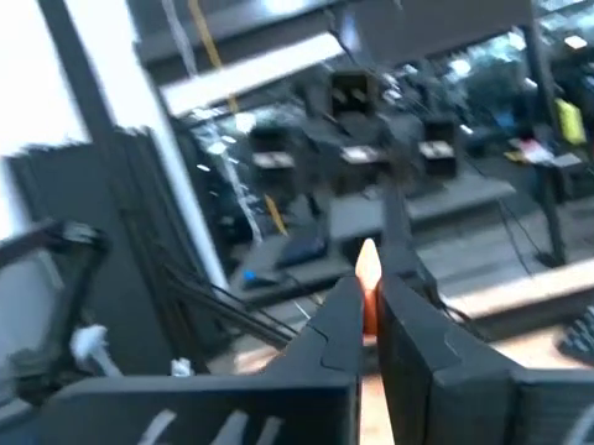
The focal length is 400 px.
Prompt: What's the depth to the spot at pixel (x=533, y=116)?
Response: 325 centimeters

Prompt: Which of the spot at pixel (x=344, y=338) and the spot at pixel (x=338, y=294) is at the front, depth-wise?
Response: the spot at pixel (x=344, y=338)

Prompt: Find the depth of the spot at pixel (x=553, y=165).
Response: 201 centimeters

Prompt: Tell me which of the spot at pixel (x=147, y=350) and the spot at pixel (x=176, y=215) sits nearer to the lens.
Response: the spot at pixel (x=147, y=350)

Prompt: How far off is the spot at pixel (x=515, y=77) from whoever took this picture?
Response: 322 centimeters

